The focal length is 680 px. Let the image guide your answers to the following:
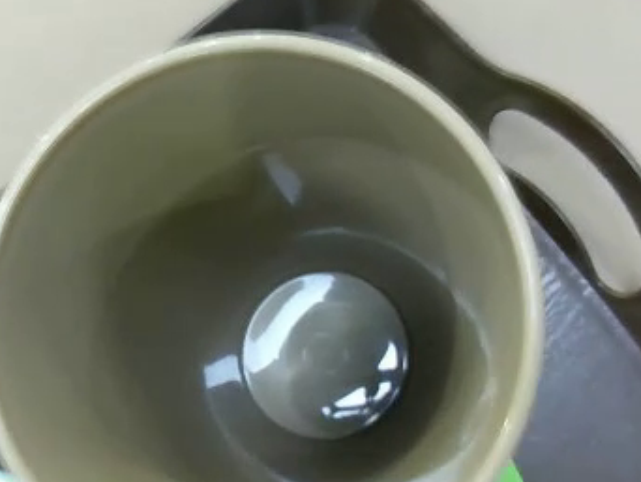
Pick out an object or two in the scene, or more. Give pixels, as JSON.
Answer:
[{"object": "upright tan-brown cup", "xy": [253, 321]}]

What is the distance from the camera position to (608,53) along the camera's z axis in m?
0.282

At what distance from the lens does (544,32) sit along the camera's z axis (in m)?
0.282

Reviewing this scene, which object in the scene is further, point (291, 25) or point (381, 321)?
point (291, 25)

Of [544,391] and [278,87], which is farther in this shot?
[544,391]

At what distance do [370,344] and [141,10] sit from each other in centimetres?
18.2

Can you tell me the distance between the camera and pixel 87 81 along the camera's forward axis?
0.885 ft

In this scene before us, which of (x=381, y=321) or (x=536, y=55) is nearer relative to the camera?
(x=381, y=321)

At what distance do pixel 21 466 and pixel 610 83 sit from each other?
10.94 inches

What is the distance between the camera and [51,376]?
10.2 centimetres

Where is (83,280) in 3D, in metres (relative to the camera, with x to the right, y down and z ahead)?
(-0.040, 0.007, 0.111)

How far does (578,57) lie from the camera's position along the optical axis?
28.1cm

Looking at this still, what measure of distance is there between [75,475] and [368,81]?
73mm

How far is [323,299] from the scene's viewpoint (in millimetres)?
185

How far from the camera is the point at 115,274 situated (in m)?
0.121

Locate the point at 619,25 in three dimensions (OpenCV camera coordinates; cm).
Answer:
(14.0, -9.8, 28.5)

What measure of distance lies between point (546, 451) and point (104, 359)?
0.189 m

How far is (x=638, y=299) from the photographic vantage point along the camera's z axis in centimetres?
25.4
